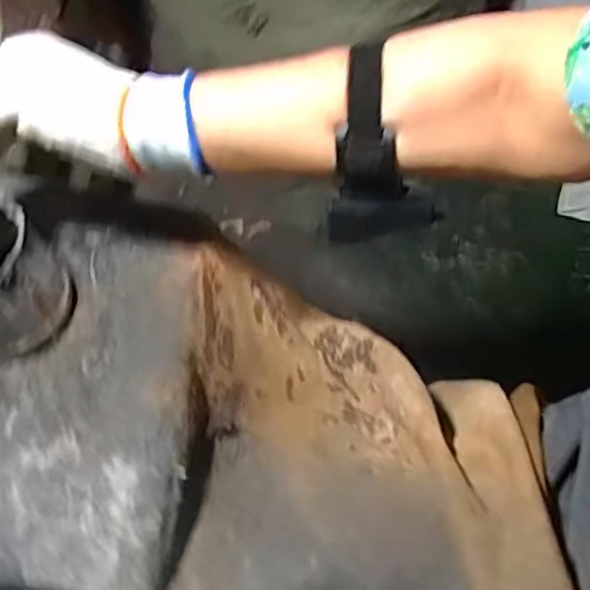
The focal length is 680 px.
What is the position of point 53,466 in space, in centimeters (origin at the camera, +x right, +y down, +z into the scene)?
(-16.2, 11.8, 49.0)

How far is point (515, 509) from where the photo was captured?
0.41 meters

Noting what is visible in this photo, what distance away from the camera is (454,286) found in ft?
3.74

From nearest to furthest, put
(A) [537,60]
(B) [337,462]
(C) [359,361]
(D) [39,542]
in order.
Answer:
(A) [537,60], (D) [39,542], (B) [337,462], (C) [359,361]

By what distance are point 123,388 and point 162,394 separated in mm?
29

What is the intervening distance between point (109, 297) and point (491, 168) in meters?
0.31

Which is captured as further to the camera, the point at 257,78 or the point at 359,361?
the point at 359,361

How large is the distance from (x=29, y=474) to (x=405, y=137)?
1.106 feet

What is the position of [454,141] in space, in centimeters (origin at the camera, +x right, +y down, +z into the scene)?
(9.2, -8.8, 38.7)

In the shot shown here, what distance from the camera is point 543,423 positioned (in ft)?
1.62

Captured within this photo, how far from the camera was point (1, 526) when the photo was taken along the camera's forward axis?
1.546ft

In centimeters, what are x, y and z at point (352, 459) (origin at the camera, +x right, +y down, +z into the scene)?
(4.7, 13.3, 54.8)

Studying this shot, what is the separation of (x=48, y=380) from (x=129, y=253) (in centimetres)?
11.9

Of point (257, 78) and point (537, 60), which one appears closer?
point (537, 60)

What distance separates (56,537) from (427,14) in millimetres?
766

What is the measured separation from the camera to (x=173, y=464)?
0.49 metres

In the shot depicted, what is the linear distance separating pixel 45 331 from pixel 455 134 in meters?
0.33

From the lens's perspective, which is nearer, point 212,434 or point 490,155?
point 490,155

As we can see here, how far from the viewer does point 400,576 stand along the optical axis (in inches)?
17.75

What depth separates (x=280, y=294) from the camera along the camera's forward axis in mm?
646

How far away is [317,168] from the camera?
430 millimetres

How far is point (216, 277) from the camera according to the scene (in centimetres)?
56.2

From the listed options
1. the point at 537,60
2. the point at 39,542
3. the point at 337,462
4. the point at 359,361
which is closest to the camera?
the point at 537,60
